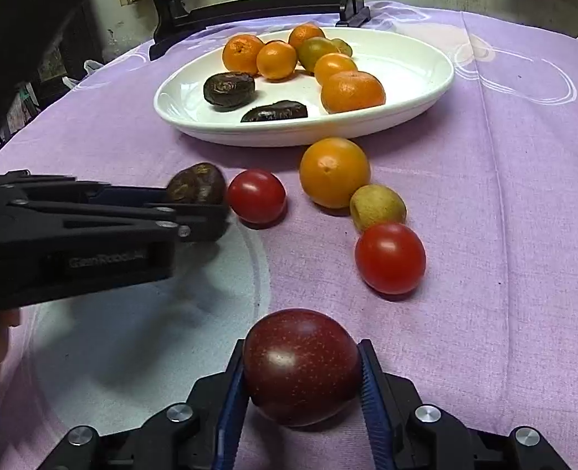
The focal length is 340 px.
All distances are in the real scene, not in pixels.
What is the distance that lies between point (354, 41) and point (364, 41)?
12mm

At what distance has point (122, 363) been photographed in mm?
139

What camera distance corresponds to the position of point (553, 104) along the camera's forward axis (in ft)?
0.734

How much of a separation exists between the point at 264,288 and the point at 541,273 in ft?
0.441

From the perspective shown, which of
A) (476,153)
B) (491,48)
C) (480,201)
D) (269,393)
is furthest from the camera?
(491,48)

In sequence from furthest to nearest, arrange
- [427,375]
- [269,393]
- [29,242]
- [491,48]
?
[491,48], [427,375], [269,393], [29,242]

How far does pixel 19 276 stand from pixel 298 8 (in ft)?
1.738

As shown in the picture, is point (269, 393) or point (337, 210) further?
point (337, 210)

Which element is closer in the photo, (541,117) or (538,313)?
(538,313)

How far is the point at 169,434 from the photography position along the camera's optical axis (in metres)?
0.064

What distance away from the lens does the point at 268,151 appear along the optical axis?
0.229m

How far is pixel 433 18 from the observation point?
0.409m

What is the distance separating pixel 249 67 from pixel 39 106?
1908mm

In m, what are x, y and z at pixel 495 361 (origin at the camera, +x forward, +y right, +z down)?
(0.111, 0.082, 0.049)

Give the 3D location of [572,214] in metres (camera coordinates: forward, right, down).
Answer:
(0.147, 0.162, -0.016)

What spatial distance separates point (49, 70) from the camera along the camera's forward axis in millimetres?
1282

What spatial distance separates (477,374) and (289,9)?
1.768 ft

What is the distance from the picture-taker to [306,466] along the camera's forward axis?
9.9cm

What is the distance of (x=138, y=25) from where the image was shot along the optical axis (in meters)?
1.225

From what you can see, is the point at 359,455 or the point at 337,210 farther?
the point at 337,210

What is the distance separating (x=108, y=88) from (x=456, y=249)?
507 millimetres

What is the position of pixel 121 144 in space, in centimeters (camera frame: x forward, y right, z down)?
(28.8, -15.8, -8.7)

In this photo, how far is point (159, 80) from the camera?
395 mm
